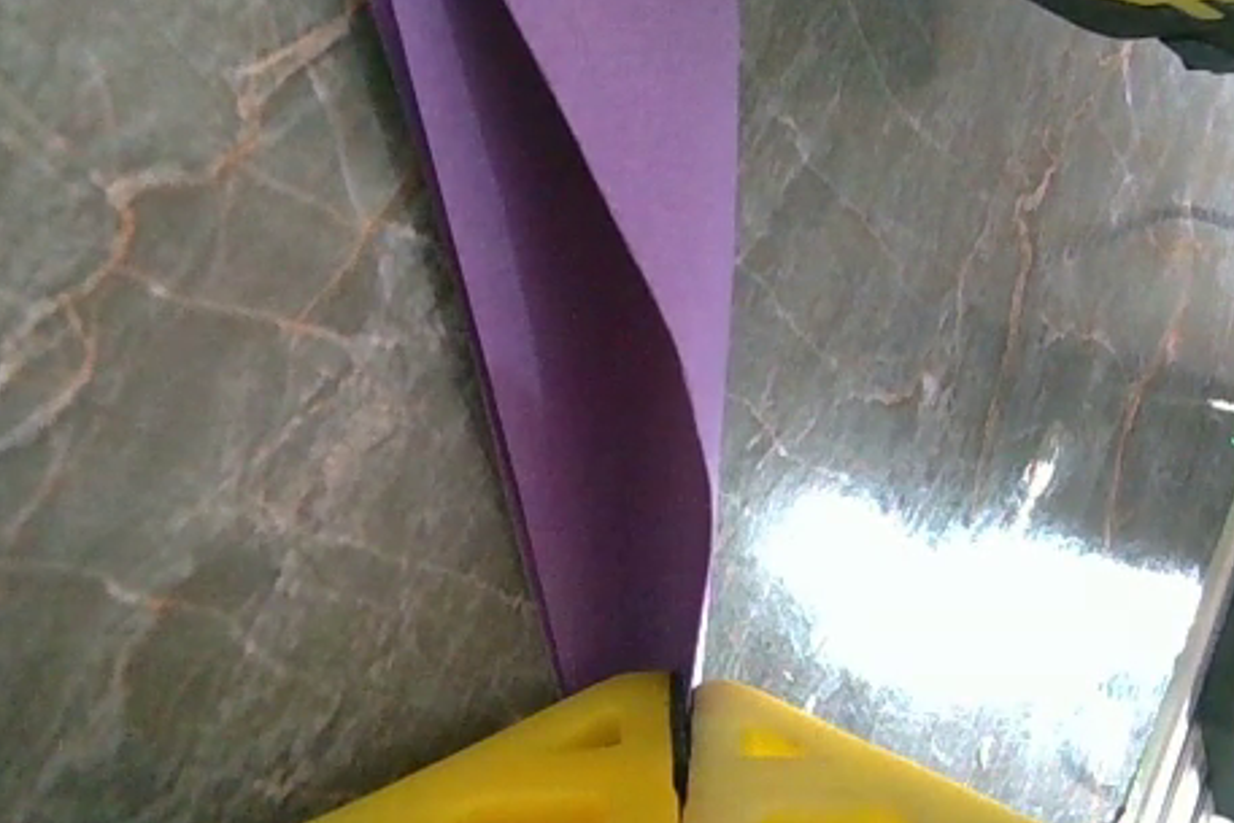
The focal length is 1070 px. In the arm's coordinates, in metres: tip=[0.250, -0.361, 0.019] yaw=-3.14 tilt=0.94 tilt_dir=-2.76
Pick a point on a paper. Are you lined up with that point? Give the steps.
Paper: pixel (589, 244)
Spot straight below the gripper: (635, 722)
Gap right in the picture: about -0.008 m
Gap up in the picture: about 0.045 m
Picture right, in the arm's axes = (cos(yaw), sin(yaw)) = (cos(-3.14), sin(-3.14)) = (-1.000, -0.002)
Picture up, in the arm's axes = (-sin(yaw), cos(yaw)) = (0.002, -1.000)
Move = gap right * picture right + gap up * picture up = -0.008 * (-1.000, -0.002) + 0.045 * (0.002, -1.000) = (0.008, -0.045) m
New position = tip + move = (0.250, -0.361) + (0.008, -0.045) = (0.258, -0.406) m
Length of the move = sqrt(0.008^2 + (-0.045)^2) = 0.046 m
Lined up (within 0.02 m)? 0.046 >= 0.02, so no
